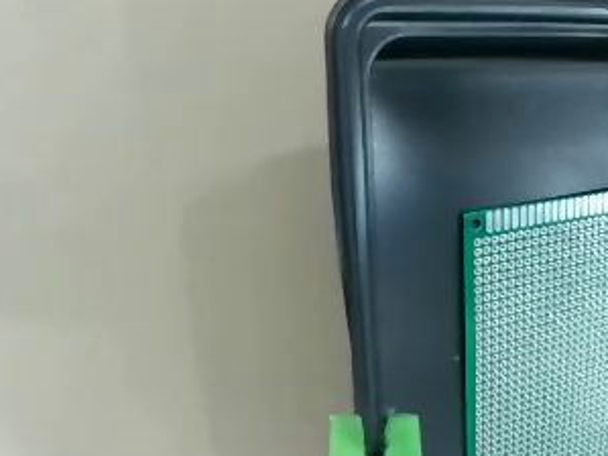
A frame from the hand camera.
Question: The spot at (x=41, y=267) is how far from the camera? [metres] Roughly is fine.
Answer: 0.20 metres

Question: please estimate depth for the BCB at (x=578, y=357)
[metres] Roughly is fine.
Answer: 0.19 metres

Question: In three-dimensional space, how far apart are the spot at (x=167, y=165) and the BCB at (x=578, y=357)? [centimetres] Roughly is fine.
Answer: 12 centimetres

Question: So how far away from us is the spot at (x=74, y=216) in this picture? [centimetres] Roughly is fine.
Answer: 19 centimetres

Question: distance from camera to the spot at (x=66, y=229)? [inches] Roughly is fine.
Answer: 8 inches

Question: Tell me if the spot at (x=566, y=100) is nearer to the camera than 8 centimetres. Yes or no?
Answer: no

